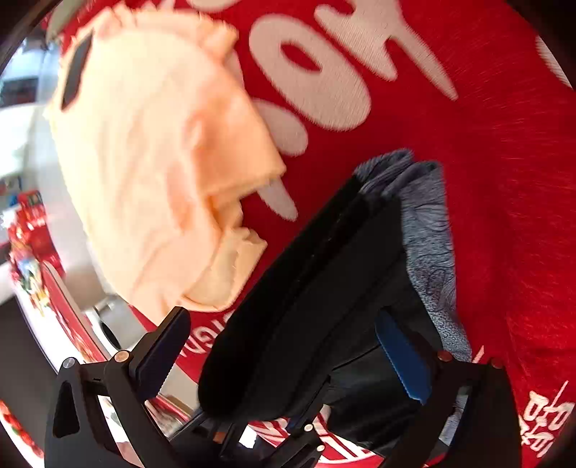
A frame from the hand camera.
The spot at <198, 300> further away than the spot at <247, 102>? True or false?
true
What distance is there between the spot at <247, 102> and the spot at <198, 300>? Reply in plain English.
6.4 inches
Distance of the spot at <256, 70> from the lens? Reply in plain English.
The depth is 4.6 inches.
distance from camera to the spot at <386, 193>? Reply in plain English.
I'd say 4.9 inches.
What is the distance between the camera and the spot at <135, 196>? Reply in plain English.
Looks like 6.3 inches.
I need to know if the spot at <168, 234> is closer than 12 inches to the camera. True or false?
true
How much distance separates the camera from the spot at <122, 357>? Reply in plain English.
About 2.4 inches from the camera.
